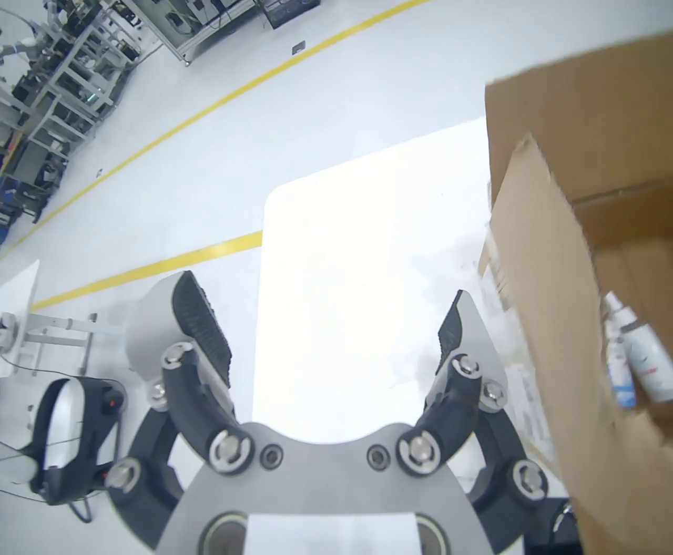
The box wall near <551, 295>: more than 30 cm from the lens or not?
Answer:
Nope
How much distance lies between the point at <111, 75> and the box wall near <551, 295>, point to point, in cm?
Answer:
Approximately 523.5 cm
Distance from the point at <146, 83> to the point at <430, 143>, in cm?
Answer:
Approximately 398.0 cm
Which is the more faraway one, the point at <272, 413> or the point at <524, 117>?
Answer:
The point at <272, 413>
